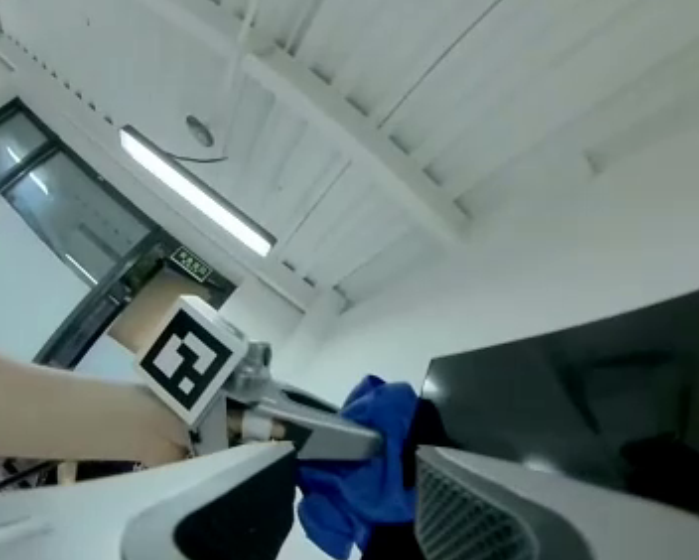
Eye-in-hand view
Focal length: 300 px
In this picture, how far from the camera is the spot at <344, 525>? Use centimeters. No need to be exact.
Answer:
It's roughly 19 centimeters from the lens.
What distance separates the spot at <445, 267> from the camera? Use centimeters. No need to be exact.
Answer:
About 152 centimeters.
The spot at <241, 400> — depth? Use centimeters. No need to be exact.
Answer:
About 19 centimeters.
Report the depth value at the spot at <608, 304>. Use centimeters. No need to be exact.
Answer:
Approximately 65 centimeters.
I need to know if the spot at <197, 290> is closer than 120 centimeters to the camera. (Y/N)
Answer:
N.
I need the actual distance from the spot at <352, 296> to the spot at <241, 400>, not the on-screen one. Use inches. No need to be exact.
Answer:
Around 91 inches.
